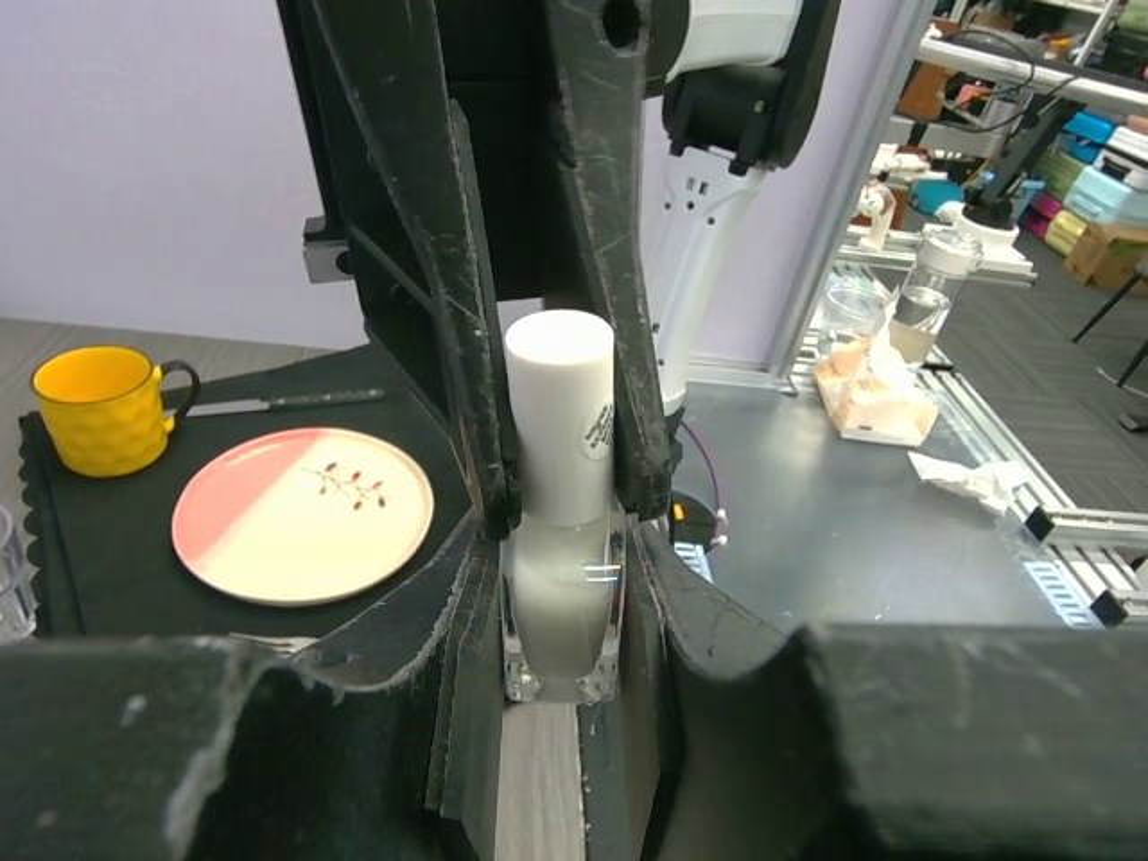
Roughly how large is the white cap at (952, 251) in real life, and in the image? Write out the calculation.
Physical size ≈ 7.1 cm
Opposite edges: (922, 242), (980, 261)
Apparent size = sqrt((980 - 922)^2 + (261 - 242)^2) = 61 px
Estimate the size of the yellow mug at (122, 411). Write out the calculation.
Physical size ≈ 12.0 cm
Opposite edges: (42, 411), (187, 411)
Apparent size = 187 - 42 = 145 px
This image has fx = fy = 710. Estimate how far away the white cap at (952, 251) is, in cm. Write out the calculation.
Distance from the camera = focal length * physical size / apparent size = 710 * 7.1 / 61 = 82.6 cm
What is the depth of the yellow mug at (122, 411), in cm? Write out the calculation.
Distance from the camera = focal length * physical size / apparent size = 710 * 12.0 / 145 = 58.8 cm
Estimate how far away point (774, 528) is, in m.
0.690
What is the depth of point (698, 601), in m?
0.091
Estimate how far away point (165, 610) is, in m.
0.508
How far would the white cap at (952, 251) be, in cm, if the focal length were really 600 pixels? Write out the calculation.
Distance from the camera = focal length * physical size / apparent size = 600 * 7.1 / 61 = 69.8 cm
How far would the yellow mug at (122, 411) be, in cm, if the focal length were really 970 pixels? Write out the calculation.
Distance from the camera = focal length * physical size / apparent size = 970 * 12.0 / 145 = 80.3 cm
